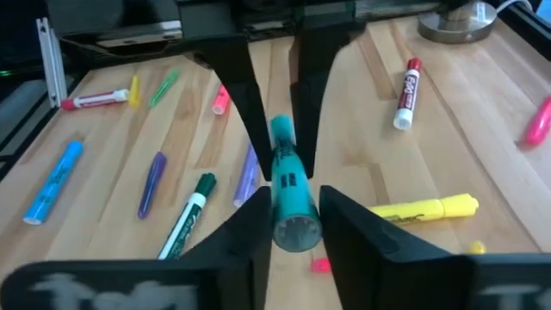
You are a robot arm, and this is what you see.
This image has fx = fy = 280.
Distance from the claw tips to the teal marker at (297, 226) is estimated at 1.4 centimeters.
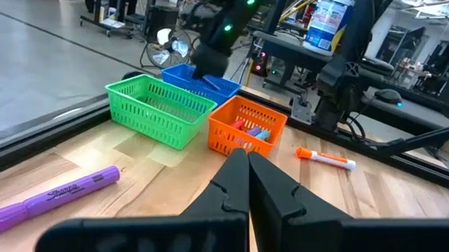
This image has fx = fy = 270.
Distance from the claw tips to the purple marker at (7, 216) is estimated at 23.1 centimeters.
